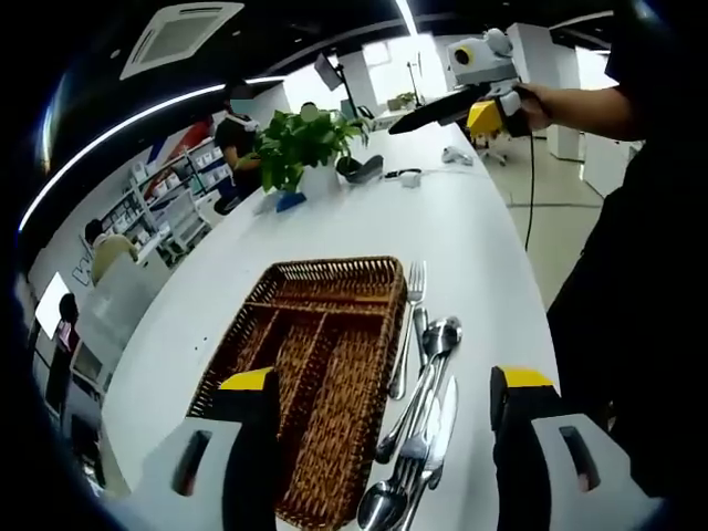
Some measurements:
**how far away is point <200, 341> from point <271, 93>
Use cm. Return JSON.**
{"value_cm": 601.2}

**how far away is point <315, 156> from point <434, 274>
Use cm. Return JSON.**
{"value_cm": 49.9}

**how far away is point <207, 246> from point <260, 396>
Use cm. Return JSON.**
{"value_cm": 98.7}

